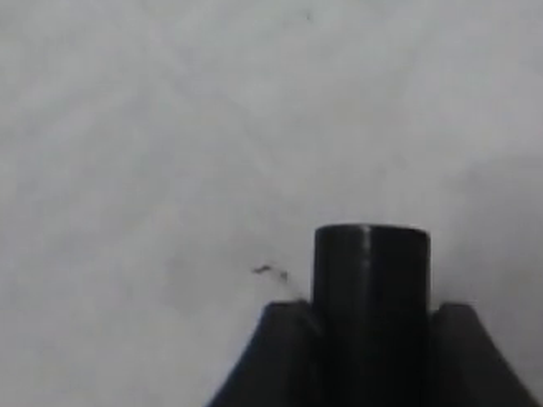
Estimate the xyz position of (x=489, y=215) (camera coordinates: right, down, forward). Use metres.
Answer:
(0.042, 0.002, 0.151)

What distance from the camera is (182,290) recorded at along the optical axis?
0.552 feet

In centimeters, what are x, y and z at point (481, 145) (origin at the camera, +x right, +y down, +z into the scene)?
(4.0, -1.1, 14.9)

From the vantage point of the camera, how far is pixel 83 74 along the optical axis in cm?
16.7

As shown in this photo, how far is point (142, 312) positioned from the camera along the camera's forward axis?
0.171 meters

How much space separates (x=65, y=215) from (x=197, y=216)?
2.8cm

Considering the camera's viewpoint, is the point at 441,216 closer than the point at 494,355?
No

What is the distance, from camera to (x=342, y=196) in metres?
0.157

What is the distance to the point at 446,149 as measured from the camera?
5.95 inches

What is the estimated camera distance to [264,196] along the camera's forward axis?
0.161 meters

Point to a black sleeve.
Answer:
(368, 279)

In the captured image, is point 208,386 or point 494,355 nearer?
point 494,355

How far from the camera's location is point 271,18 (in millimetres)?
156

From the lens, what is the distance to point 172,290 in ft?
0.554

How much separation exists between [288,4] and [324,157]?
0.031m

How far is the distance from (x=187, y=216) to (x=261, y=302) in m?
0.023

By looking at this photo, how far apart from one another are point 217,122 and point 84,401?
0.212 ft

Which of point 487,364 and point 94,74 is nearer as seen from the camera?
point 487,364
